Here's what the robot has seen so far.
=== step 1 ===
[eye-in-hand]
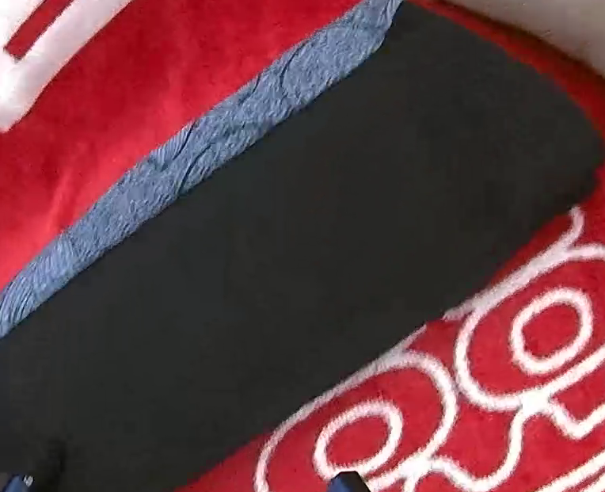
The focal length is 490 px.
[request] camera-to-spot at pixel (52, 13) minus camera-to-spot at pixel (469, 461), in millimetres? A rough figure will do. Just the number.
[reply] 91
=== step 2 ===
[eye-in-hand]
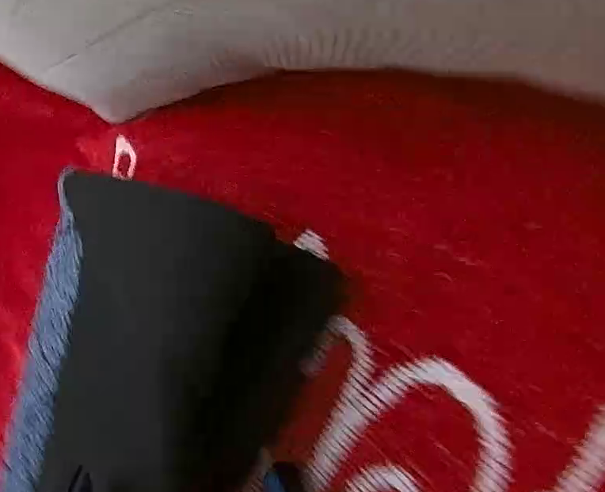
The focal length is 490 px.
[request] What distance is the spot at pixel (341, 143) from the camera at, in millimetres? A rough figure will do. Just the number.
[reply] 120
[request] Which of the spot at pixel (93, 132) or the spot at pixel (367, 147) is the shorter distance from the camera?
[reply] spot at pixel (367, 147)
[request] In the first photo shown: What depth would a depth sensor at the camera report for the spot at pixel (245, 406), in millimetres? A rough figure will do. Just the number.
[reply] 182
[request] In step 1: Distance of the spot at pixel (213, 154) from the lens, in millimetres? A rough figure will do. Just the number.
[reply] 228
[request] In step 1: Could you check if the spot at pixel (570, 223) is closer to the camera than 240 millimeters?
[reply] yes
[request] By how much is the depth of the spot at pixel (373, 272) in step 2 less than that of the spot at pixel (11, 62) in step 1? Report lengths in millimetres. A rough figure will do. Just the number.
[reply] 133
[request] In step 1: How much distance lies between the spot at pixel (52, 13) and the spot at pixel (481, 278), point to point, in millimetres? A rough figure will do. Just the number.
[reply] 262
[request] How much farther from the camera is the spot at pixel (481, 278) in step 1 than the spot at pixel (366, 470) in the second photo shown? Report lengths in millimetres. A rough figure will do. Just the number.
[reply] 75
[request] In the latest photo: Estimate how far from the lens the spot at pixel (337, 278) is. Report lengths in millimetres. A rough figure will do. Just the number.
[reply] 113
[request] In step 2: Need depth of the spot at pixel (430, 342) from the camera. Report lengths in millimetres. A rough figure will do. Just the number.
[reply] 96
